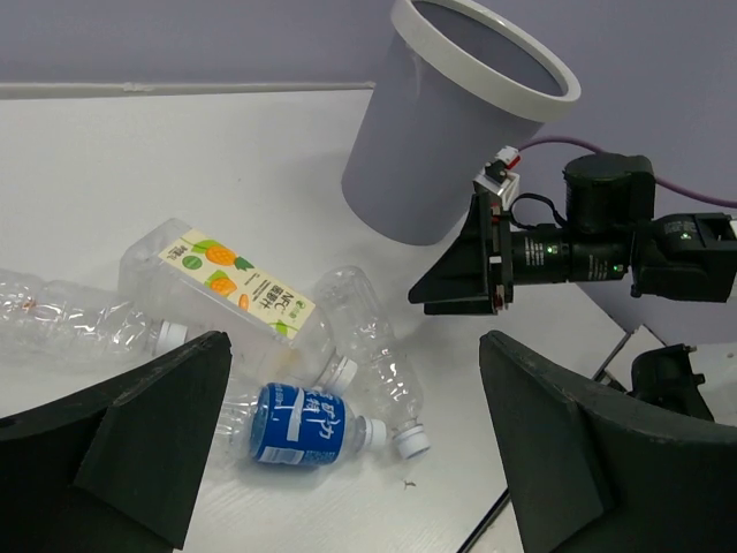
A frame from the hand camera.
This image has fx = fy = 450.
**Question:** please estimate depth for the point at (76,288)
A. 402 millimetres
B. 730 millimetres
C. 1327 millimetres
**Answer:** A.

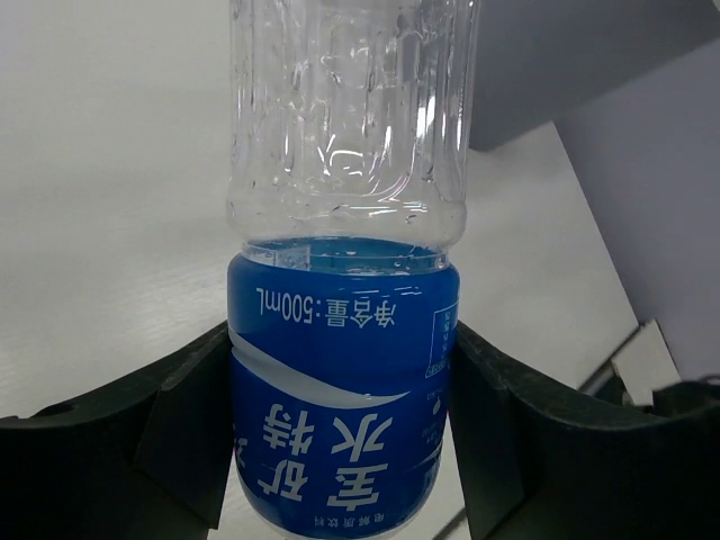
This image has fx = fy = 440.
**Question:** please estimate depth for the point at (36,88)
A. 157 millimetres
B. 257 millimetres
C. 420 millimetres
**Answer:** B.

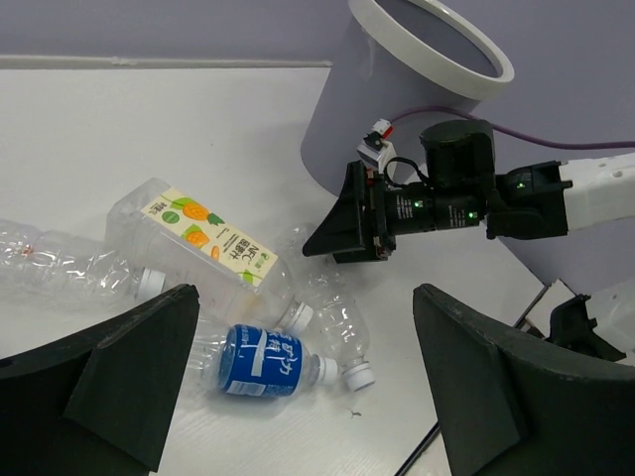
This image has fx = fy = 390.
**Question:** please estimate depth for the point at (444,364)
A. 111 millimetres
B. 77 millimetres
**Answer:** A.

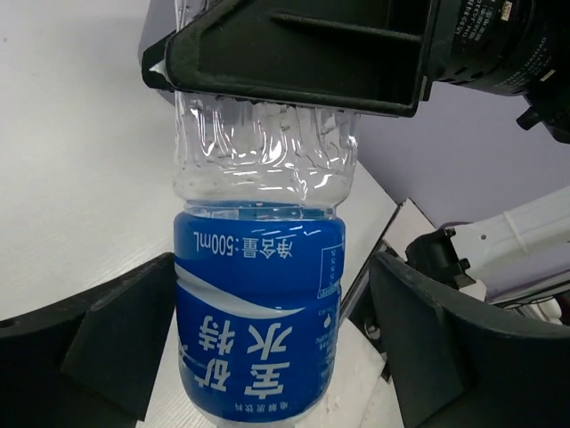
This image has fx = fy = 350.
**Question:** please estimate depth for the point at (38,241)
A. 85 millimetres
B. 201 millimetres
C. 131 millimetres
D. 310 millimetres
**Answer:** D.

